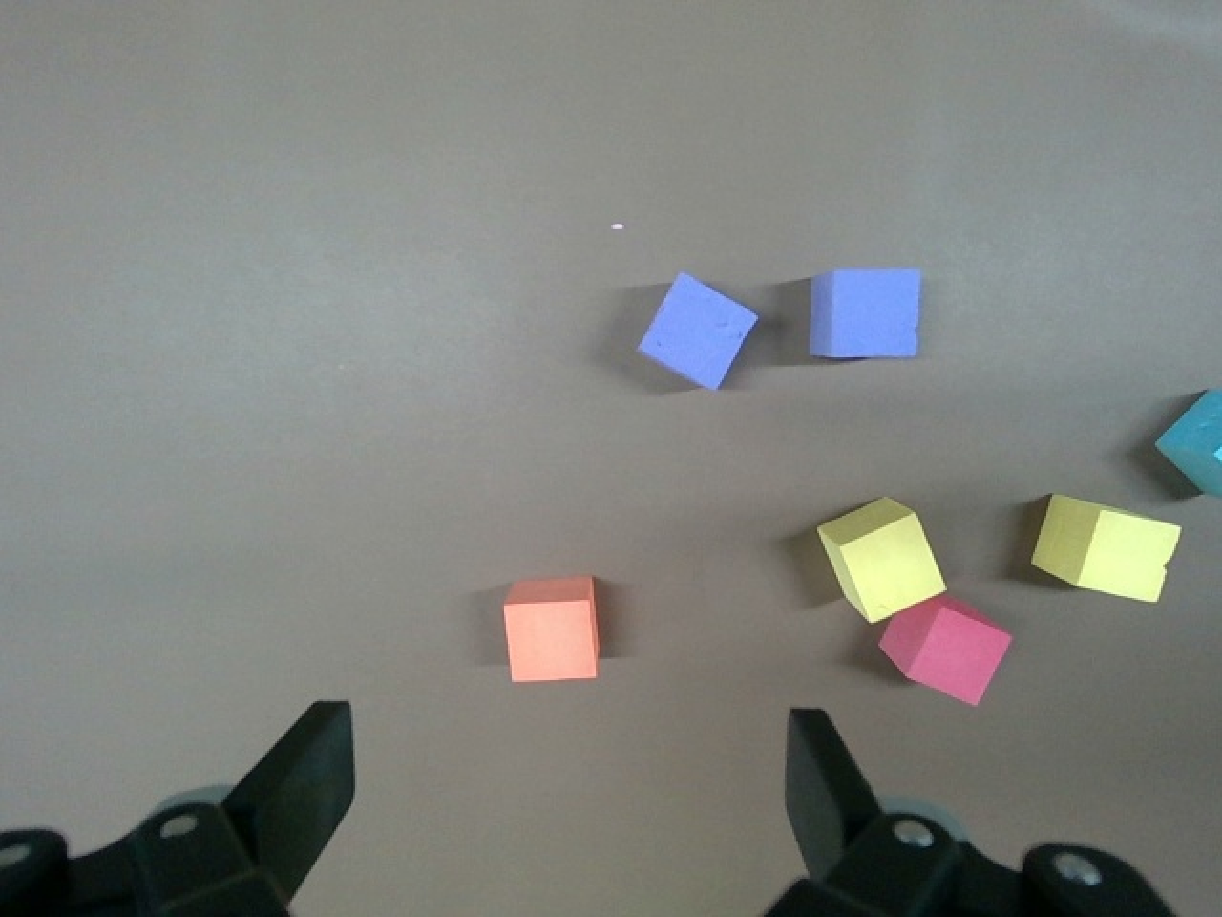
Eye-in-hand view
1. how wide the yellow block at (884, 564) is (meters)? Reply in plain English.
The breadth of the yellow block at (884, 564) is about 0.066 m.
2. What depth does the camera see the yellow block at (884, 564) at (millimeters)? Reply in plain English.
Looking through the camera, the yellow block at (884, 564) is about 528 mm away.
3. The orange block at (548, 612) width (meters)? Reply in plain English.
In reality, the orange block at (548, 612) is 0.066 m wide.
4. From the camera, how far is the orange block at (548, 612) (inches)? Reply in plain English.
The distance between the lens and the orange block at (548, 612) is 21.0 in.
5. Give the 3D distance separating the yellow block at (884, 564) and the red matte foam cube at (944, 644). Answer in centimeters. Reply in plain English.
Taking depth into account, the yellow block at (884, 564) and the red matte foam cube at (944, 644) are 7.7 cm apart.
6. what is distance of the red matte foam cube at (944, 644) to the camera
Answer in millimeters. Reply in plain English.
Seen from the camera, the red matte foam cube at (944, 644) lies at a depth of 537 mm.
